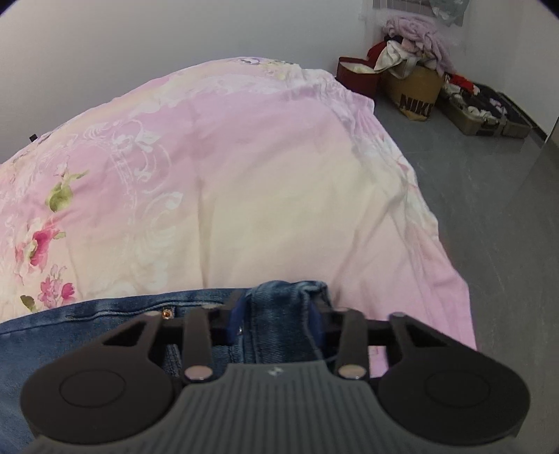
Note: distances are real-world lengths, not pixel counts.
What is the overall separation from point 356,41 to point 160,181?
1700 mm

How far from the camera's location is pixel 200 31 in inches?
40.72

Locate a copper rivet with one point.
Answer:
(168,313)

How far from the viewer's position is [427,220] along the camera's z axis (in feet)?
0.77

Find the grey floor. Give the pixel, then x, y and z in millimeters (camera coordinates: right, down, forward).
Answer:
[496,224], at (1035, -48, 905)

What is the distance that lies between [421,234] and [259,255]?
15.3cm

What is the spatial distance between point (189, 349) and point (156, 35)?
5.027ft

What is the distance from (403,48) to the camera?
1.07 m

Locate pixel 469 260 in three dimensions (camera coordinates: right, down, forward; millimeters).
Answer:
(765, 106, 830)

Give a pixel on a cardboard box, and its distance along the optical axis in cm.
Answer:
[416,91], 122.7 cm

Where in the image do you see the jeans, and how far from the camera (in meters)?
(87, 321), 0.157 meters

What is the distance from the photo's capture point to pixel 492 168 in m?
1.09

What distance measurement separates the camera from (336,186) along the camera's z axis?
0.744ft

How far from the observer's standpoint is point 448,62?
1.03 m

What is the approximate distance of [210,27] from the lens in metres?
1.04

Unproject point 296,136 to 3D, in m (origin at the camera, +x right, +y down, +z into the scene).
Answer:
(0.021, -0.104, 0.264)

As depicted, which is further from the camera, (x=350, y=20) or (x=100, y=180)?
(x=350, y=20)

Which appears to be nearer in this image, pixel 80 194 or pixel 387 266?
pixel 387 266

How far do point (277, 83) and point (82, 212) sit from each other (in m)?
0.33

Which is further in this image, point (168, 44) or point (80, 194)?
point (168, 44)

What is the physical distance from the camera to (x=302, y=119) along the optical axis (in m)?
0.28
